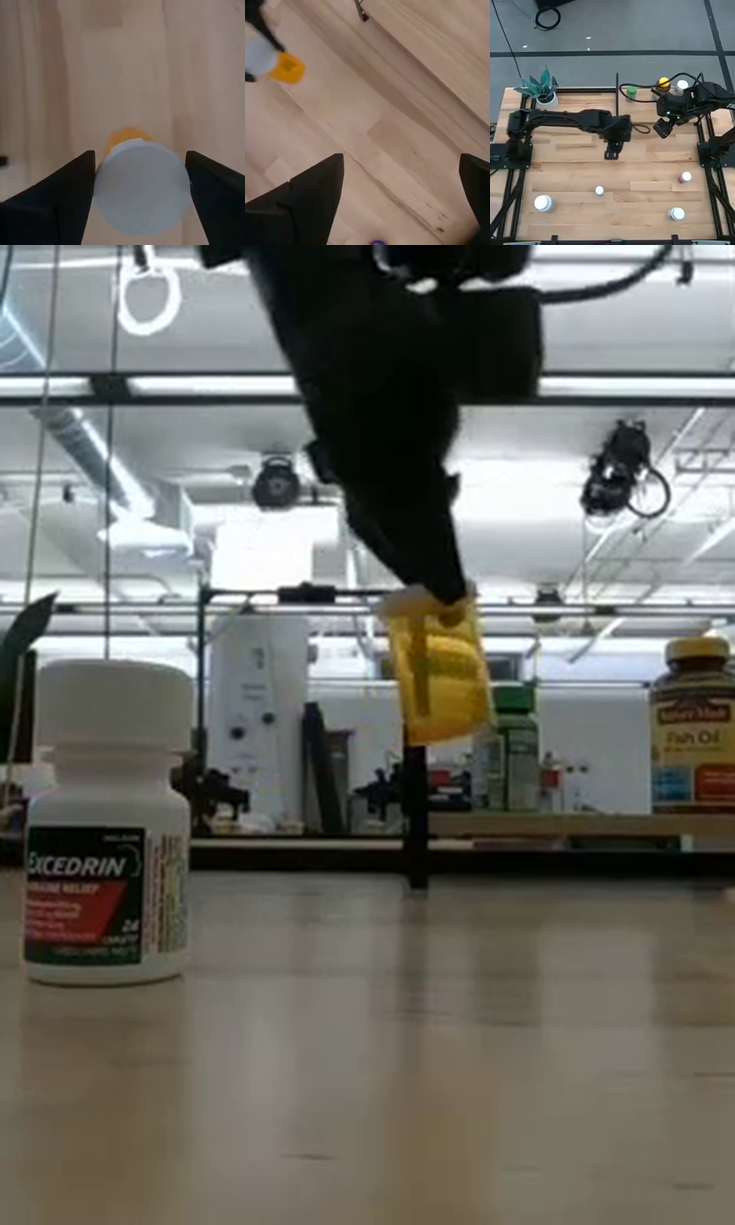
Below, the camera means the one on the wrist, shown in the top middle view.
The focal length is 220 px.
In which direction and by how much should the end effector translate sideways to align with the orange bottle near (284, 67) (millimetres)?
Roughly 131 mm left for the orange bottle near (284, 67).
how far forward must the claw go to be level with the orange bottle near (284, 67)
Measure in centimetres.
About 17.6 cm, forward only.
